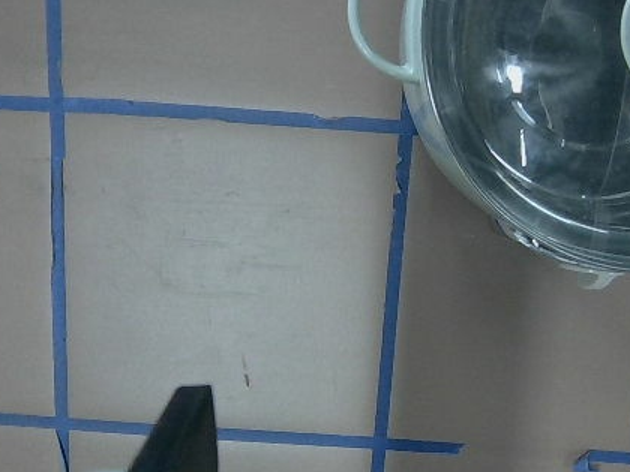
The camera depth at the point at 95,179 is 19.7 in.
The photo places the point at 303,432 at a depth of 20.8 in.
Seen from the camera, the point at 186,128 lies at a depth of 19.2 in.
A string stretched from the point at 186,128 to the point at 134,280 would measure 4.6 in.
